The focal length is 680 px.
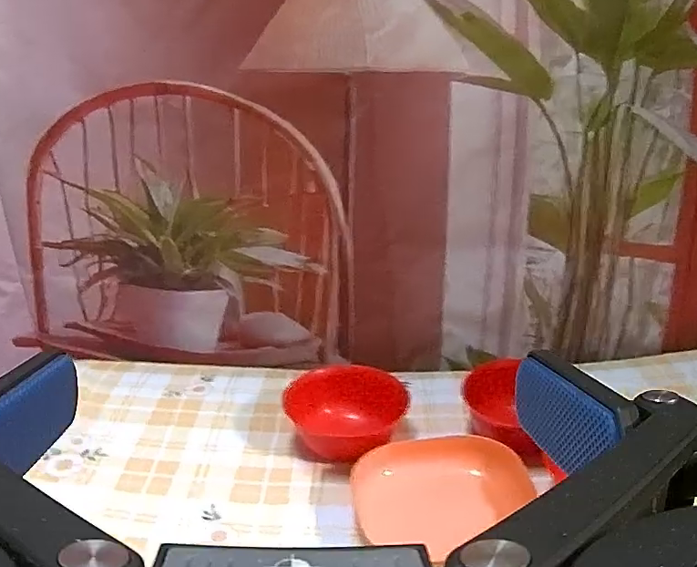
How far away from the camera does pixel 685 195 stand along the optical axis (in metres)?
0.699

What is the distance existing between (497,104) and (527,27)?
0.086 meters

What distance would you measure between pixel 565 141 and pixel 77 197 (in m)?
0.552

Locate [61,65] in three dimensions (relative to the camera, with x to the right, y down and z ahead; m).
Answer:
(-0.316, -0.236, 0.675)

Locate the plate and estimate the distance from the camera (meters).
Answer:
(440,496), 0.542 meters

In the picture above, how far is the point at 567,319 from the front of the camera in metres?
0.774

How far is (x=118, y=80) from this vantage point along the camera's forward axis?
0.682 meters

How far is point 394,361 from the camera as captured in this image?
0.820m

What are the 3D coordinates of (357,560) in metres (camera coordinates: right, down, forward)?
(0.001, 0.028, 0.065)

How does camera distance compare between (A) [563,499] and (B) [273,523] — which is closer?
(A) [563,499]

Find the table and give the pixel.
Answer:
[171,455]

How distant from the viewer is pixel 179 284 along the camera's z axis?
786 mm

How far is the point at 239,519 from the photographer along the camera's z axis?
20.94 inches

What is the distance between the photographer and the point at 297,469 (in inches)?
23.27

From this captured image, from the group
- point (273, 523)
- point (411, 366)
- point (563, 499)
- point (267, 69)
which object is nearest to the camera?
point (563, 499)

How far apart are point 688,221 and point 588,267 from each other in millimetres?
132

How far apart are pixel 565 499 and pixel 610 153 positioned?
2.239ft

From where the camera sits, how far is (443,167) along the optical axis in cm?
70.8

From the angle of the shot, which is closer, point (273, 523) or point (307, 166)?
point (273, 523)
